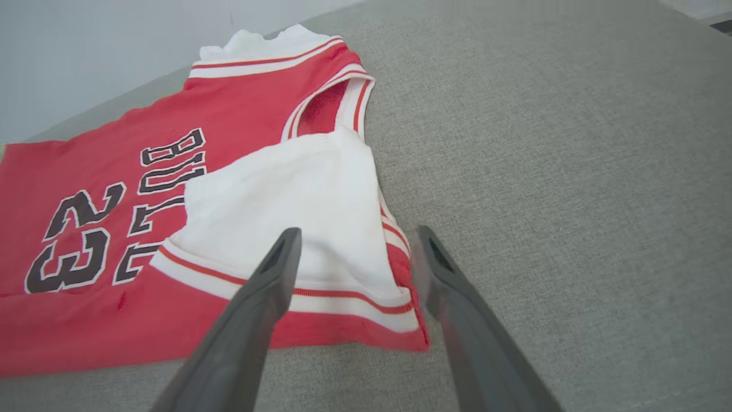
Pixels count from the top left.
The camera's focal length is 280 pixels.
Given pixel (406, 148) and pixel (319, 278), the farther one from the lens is pixel (406, 148).
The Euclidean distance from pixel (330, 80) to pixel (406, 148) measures 3.5 in.
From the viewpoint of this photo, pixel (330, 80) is 8.4 in away.
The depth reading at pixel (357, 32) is 11.0 in.
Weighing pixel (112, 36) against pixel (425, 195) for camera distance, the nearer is pixel (425, 195).
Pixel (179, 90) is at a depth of 12.1 in.
